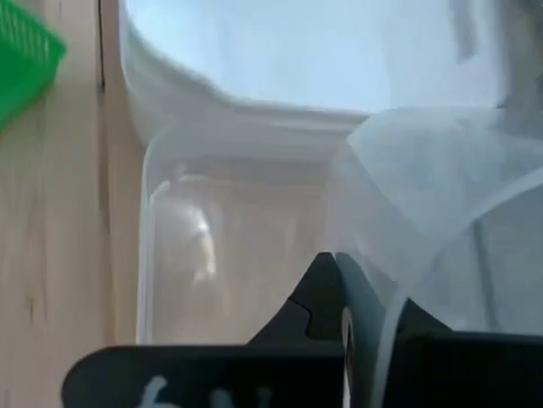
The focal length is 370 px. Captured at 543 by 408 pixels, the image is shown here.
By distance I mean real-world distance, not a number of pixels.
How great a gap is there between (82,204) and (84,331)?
121 millimetres

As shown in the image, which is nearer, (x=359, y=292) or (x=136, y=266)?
(x=359, y=292)

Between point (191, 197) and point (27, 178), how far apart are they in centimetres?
15.4

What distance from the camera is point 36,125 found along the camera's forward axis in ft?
1.197

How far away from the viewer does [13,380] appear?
12.55 inches

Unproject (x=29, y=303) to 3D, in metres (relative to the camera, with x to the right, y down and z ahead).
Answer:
(-0.215, 0.088, 0.334)

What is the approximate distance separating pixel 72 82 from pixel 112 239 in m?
0.168

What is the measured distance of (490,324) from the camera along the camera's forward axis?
0.512 ft

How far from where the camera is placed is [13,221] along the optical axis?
1.119ft

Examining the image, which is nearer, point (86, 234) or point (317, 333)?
point (317, 333)

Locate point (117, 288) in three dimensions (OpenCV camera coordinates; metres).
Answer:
(-0.152, 0.083, 0.367)

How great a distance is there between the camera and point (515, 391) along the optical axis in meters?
0.034

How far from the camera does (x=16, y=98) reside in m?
0.328

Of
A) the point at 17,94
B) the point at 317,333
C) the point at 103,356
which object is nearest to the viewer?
the point at 103,356

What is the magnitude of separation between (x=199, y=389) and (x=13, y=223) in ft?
1.247

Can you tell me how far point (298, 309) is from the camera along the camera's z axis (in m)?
0.069

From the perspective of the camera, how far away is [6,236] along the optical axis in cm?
33.7
